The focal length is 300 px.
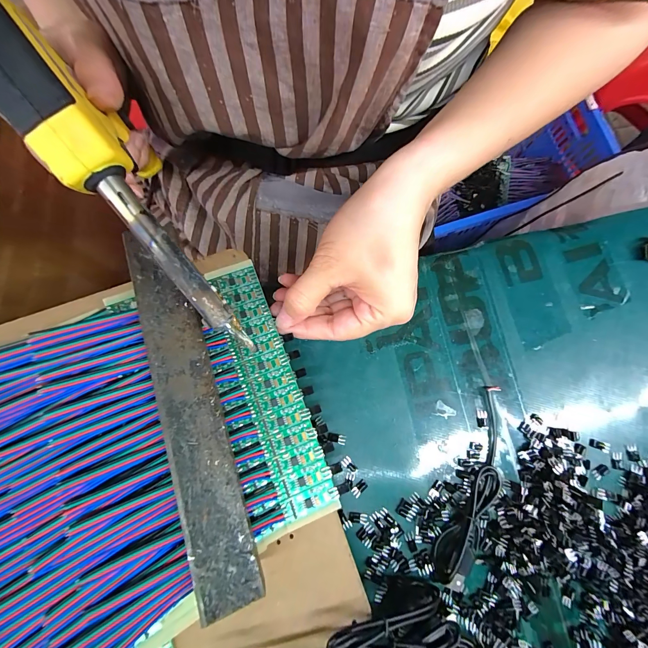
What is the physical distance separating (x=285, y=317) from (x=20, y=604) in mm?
182

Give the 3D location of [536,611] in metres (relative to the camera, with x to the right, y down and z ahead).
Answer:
(0.138, 0.187, 0.195)

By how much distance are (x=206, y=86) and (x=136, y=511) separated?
0.769 ft

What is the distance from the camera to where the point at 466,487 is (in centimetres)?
20.7

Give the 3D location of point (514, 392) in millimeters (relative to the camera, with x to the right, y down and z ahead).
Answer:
(141, 50, 221)

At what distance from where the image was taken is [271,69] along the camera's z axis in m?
0.170

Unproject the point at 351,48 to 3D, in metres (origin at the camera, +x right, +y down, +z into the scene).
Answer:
(0.014, -0.136, 0.148)

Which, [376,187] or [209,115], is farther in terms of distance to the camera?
[209,115]

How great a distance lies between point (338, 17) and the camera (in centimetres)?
14.0

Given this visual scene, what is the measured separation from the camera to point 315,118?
0.638 feet

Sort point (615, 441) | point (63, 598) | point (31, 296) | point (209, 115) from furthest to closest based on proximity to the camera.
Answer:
point (31, 296), point (615, 441), point (209, 115), point (63, 598)

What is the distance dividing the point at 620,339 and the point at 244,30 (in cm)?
32.0

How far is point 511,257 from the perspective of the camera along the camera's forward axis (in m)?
0.241

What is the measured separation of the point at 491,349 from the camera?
0.228 m

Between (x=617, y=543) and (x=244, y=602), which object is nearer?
(x=244, y=602)

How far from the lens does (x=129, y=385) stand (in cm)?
17.2

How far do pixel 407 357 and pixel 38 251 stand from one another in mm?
626

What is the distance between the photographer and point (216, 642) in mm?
165

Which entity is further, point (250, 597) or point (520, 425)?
point (520, 425)

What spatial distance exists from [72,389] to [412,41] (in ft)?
0.823

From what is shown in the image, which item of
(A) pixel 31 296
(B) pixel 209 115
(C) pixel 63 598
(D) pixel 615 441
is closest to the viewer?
(C) pixel 63 598

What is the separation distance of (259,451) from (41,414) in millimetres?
115

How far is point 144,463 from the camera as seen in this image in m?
0.165
